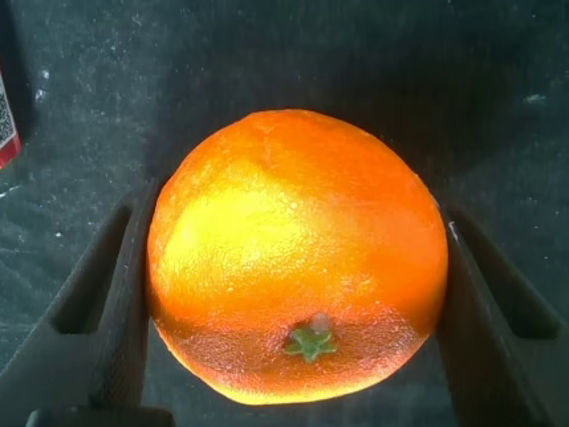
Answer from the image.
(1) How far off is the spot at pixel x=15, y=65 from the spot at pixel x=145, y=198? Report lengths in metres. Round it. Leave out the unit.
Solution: 0.05
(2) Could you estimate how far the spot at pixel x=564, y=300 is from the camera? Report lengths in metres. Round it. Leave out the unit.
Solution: 0.17
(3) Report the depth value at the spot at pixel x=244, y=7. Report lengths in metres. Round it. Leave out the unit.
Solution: 0.10
